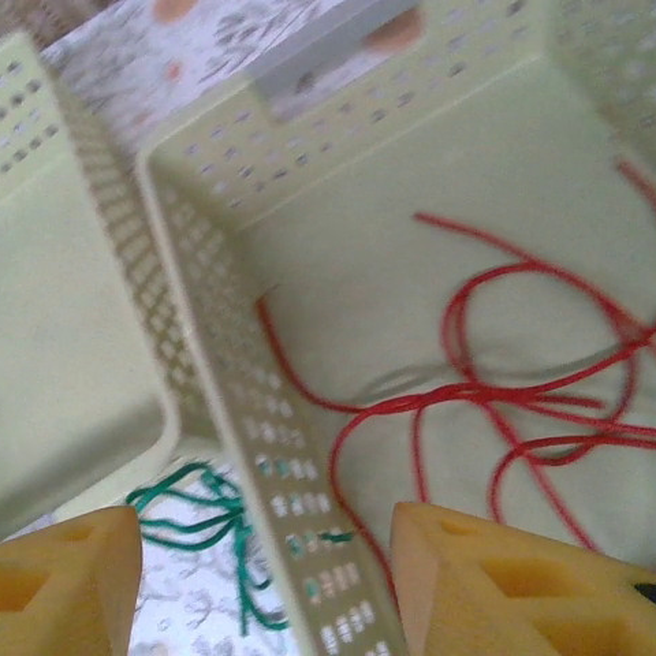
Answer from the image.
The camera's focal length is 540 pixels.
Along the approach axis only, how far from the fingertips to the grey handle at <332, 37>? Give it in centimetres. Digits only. 19.1
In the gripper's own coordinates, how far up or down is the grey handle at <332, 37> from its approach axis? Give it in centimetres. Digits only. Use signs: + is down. -8.8
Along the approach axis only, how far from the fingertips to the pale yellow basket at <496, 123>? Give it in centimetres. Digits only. 21.8
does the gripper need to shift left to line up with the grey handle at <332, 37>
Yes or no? No
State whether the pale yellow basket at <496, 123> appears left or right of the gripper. right
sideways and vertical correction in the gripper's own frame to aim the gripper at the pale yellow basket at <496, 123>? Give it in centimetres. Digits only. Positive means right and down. (12.1, -5.2)
